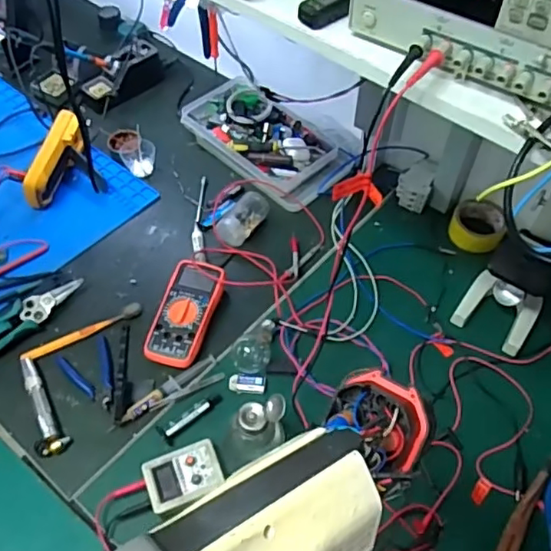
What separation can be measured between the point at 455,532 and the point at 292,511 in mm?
546

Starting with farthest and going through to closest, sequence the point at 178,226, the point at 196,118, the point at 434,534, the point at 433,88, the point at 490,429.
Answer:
1. the point at 196,118
2. the point at 178,226
3. the point at 490,429
4. the point at 434,534
5. the point at 433,88

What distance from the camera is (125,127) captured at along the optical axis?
1.20 meters

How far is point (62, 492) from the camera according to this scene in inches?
30.35

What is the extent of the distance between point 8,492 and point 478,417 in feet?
2.13

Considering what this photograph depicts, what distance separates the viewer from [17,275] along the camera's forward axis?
975mm

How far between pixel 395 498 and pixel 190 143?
2.523 feet

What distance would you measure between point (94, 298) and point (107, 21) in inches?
34.44

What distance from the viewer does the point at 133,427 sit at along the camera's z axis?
81.3 centimetres

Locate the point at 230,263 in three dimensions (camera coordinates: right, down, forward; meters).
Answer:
(-0.077, -0.020, 1.000)

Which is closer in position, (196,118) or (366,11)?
(366,11)

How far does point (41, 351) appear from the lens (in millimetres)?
880

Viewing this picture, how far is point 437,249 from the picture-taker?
1023mm

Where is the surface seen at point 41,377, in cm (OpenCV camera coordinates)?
(-34.6, 15.0, 85.8)

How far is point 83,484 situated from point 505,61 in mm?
705

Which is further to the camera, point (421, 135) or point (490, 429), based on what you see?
point (421, 135)

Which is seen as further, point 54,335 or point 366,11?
point 54,335

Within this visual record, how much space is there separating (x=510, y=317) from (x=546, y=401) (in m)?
0.14

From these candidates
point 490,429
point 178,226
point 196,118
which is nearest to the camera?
point 490,429

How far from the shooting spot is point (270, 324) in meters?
0.90

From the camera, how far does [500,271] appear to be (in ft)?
2.81

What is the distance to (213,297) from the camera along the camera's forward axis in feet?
2.99

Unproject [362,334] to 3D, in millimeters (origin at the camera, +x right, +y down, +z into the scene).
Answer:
(137, 94, 916)
